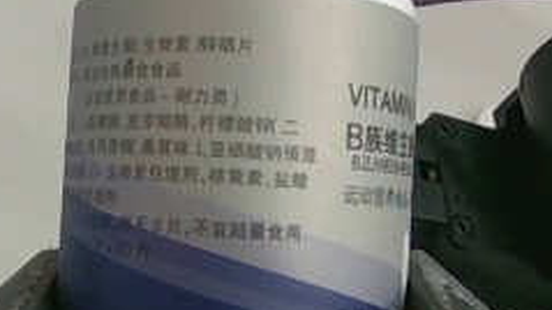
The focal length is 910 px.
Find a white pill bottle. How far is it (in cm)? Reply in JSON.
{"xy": [243, 54], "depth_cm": 10.9}
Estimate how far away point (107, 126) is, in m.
0.116
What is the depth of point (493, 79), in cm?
62.8
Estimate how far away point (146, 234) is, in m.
0.111
